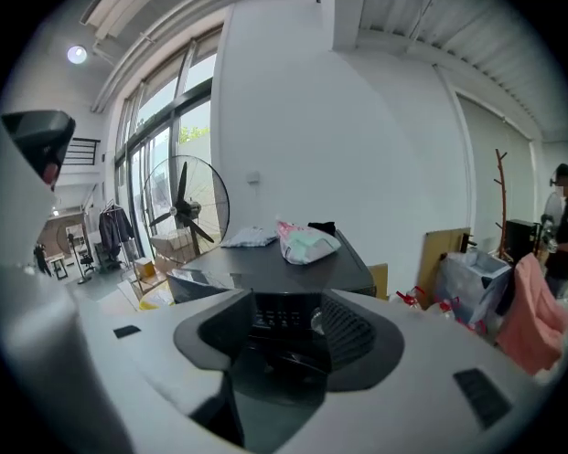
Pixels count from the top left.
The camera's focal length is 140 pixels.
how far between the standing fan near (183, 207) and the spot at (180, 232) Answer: Approximately 0.45 metres
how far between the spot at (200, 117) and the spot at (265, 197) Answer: Approximately 1.76 metres
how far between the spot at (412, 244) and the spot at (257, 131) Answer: Approximately 1.94 metres
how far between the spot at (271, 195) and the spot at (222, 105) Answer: Approximately 1.19 metres
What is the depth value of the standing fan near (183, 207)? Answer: Approximately 1.04 metres
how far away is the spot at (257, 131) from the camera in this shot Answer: Approximately 1.16 metres
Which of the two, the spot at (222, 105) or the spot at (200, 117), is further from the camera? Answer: The spot at (200, 117)
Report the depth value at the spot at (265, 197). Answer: Approximately 1.29 metres
